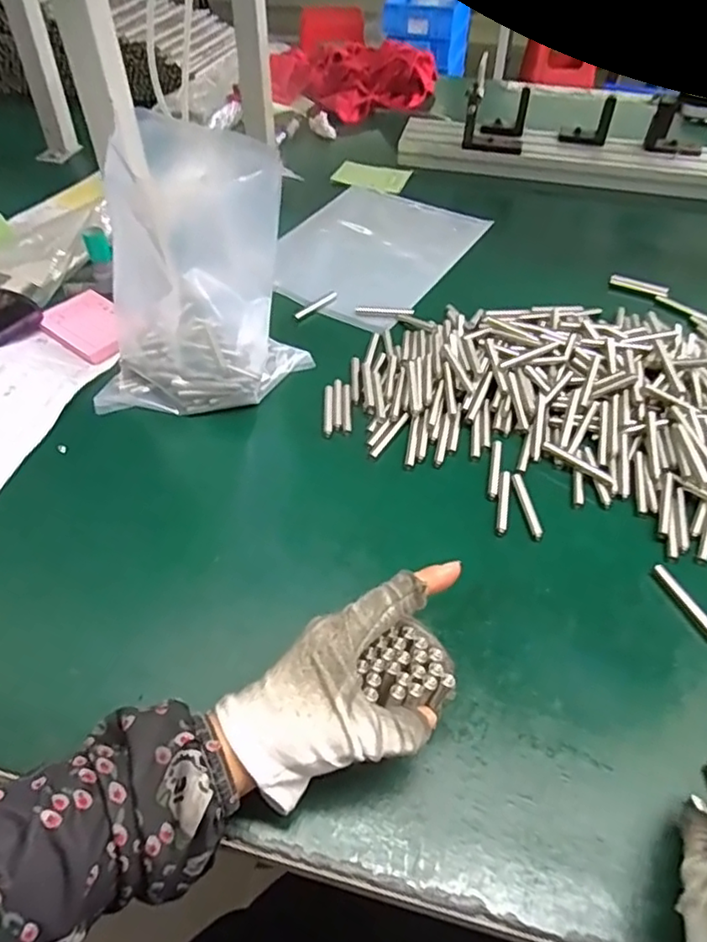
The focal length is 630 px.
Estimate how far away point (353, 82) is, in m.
1.00
